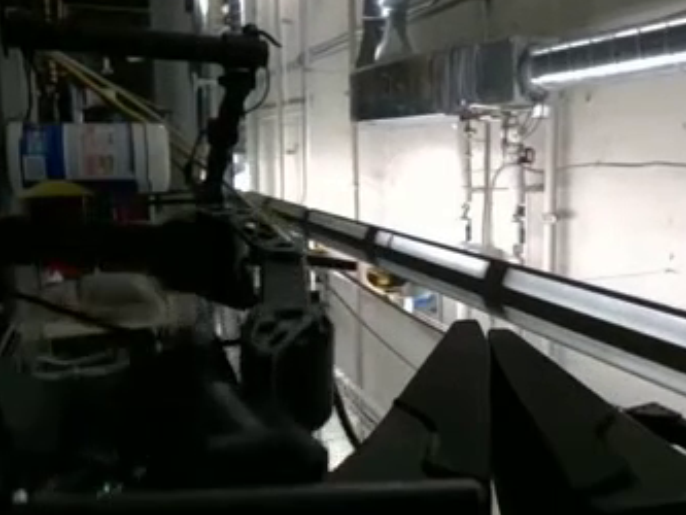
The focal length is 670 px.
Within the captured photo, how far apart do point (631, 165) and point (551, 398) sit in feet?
9.098

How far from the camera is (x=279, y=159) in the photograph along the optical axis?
5.693 meters

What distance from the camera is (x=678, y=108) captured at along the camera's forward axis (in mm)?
2346

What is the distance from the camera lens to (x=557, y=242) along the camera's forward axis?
3000mm

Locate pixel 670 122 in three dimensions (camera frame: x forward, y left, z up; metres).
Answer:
(2.388, -1.247, 0.515)

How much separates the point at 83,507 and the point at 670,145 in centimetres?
270.6

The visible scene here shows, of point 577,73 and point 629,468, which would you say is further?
point 577,73

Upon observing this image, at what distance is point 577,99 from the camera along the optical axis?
9.370ft

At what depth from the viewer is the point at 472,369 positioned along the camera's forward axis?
8.5cm

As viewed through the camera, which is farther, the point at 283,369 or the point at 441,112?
the point at 441,112

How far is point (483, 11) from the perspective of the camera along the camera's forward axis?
3.467 meters

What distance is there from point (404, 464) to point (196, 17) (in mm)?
5934

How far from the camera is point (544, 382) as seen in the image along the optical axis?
81mm

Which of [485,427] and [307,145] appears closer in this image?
[485,427]

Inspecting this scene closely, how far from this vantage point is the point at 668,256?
2421mm

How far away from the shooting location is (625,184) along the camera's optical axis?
2.610 meters

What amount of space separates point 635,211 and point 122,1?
432.7cm

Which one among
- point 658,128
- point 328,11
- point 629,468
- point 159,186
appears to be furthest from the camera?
point 328,11

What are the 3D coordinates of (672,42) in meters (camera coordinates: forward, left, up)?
(2.027, -1.070, 0.701)

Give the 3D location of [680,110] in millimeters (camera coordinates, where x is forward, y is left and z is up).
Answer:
(2336, -1261, 551)

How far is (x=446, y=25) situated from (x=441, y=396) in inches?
158.68

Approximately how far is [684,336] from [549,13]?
1.997 metres

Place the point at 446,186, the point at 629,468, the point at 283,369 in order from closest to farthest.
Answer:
the point at 629,468
the point at 283,369
the point at 446,186
